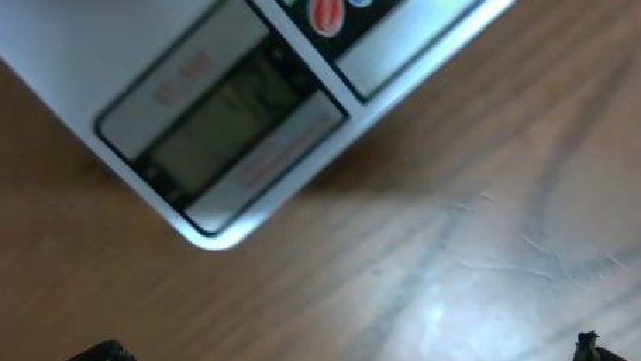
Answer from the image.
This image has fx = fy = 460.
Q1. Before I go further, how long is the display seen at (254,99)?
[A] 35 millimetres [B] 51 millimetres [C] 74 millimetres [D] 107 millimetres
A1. [B]

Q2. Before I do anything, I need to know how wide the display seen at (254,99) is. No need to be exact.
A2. 22 millimetres

